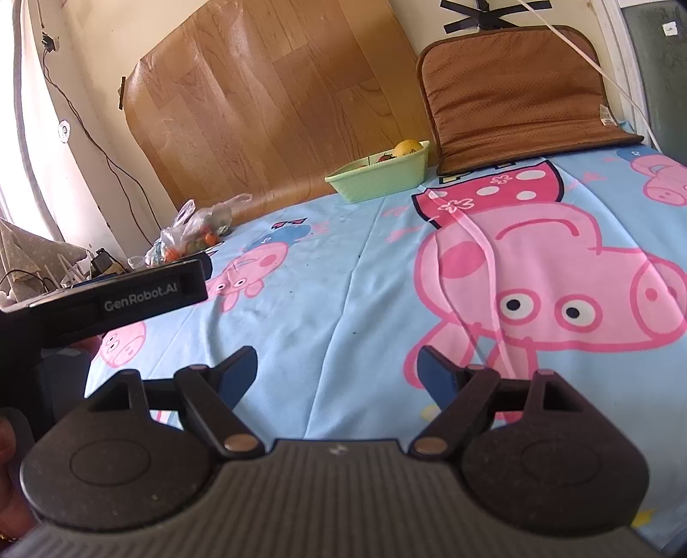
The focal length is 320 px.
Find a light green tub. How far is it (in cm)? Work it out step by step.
Position in the image: (378, 180)
Endpoints: (332, 187), (427, 161)
Span in pixels = sqrt((427 - 332)**2 + (187 - 161)**2) = 98 px
Real span ~ 15.4 cm
Distance from the camera = focal length * real span / span in pixels = 320 * 15.4 / 98 = 50.3 cm
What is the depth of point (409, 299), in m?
0.24
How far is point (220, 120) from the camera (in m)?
0.66
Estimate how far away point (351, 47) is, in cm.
48.3
